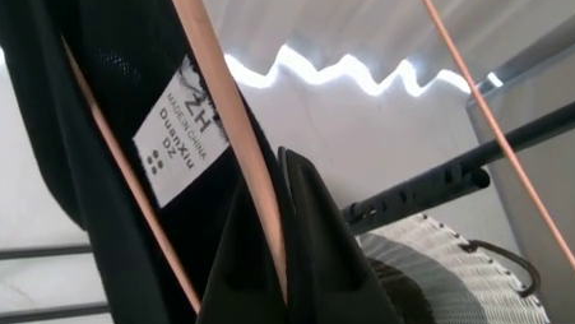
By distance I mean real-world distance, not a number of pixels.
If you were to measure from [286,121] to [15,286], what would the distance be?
84.2 cm

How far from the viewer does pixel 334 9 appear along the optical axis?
127.8 centimetres

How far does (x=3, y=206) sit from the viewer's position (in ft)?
2.984

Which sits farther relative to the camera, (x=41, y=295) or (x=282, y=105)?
(x=282, y=105)

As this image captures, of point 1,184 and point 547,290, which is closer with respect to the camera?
point 1,184

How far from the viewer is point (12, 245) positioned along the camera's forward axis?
88.9 centimetres

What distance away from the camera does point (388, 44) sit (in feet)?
4.928

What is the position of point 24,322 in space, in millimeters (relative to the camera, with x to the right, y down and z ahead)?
(-582, 356, 844)

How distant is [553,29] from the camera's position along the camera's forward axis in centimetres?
138.2

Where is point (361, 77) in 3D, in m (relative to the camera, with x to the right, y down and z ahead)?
(0.248, -0.288, 1.453)

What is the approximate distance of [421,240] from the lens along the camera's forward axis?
863 millimetres

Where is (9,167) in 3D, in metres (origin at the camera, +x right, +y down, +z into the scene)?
(-0.682, 0.013, 0.943)

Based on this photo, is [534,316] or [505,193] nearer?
[534,316]

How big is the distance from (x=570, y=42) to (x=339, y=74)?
2.229ft

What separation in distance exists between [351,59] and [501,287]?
0.890 metres

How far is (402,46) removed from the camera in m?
1.520

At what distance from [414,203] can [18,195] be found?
35.32 inches

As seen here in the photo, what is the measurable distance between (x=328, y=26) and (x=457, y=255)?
82.5 cm

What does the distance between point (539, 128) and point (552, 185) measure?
1119 millimetres

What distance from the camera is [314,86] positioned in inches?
53.71

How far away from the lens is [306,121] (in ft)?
4.295
